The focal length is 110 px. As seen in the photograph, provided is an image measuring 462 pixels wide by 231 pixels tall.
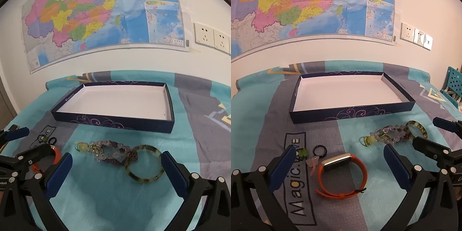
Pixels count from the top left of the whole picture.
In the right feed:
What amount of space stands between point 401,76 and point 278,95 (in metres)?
0.543

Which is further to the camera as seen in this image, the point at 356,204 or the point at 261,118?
the point at 261,118

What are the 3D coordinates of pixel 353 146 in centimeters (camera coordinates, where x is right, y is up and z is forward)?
(1.3, -5.2, 18.1)

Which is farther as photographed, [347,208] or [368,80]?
[368,80]

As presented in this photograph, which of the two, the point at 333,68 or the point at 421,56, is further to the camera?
the point at 421,56

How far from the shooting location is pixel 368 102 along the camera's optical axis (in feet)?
0.896

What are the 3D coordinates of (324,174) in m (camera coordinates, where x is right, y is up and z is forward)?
(-0.031, -0.085, 0.141)

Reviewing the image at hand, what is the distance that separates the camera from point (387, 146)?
10.0 centimetres

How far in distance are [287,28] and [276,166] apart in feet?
1.440

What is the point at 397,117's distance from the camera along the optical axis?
0.789ft

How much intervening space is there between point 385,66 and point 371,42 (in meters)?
0.127

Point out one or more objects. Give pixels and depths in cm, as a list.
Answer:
- cloth (249, 115): 20.3 cm

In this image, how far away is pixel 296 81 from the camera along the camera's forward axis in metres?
0.333

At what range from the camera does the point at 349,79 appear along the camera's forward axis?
0.352m

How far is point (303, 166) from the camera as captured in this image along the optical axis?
144mm

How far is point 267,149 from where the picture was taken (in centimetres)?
15.1

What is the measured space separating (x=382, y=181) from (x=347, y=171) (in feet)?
0.183

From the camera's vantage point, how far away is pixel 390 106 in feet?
0.756
